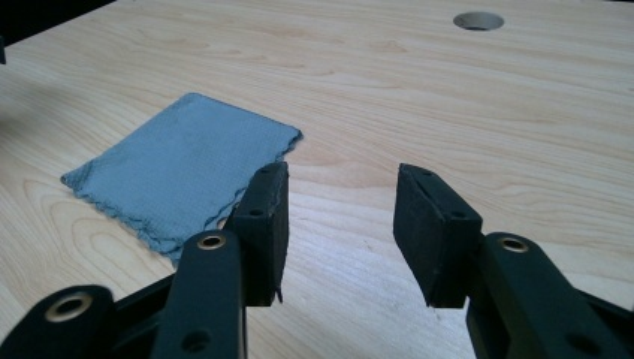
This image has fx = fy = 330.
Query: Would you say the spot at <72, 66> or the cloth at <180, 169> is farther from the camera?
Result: spot at <72, 66>
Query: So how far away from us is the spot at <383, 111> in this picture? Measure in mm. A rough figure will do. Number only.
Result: 252
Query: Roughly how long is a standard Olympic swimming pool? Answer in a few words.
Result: About 50 metres.
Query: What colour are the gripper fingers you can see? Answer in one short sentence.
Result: The gripper fingers are black.
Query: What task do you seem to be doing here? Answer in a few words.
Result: Possibly folding or picking up a cloth.
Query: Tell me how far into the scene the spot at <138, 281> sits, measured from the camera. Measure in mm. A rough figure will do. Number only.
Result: 176
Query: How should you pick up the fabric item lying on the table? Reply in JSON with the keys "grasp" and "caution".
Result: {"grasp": "pinch a folded edge or corner between the fingertips", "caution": "avoid pressing hard into the table, and lift slowly so it doesn't slip or unfold"}
